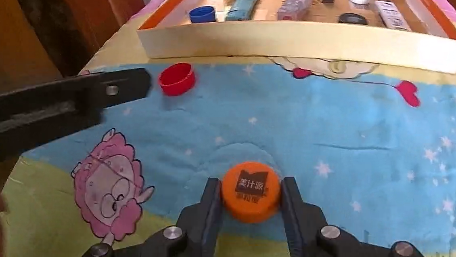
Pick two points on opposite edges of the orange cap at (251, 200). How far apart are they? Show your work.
True span ≈ 3.1 cm
Edge pixels: (251, 161), (251, 223)
Apparent span = 223 − 161 = 62 px
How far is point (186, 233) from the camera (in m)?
0.07
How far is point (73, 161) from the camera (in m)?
0.16
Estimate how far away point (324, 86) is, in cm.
17.0
